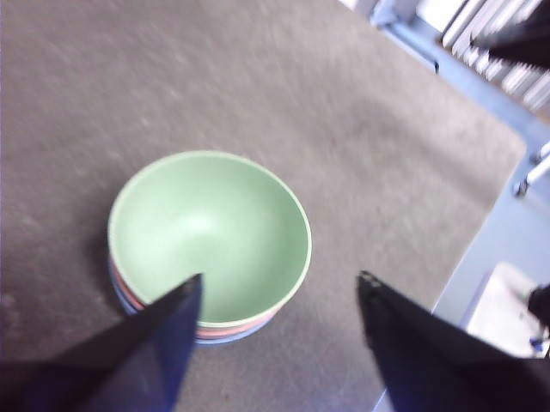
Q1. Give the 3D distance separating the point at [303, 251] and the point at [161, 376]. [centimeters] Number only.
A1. 25.0

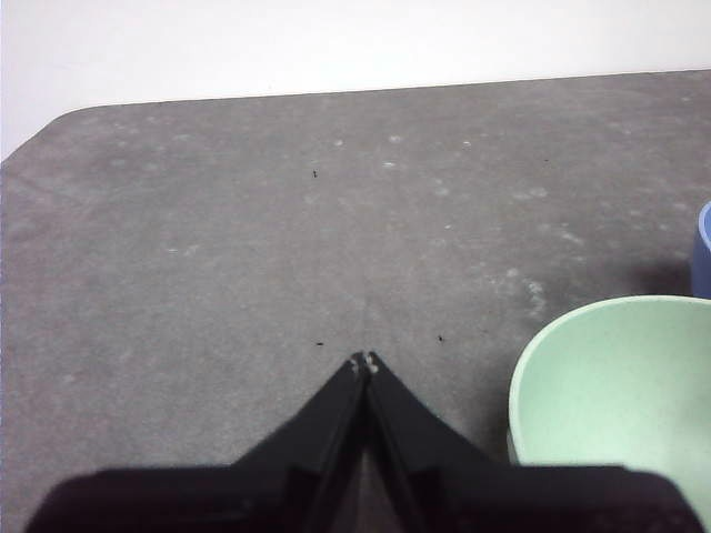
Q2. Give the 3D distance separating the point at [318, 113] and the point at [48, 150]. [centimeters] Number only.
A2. 33.1

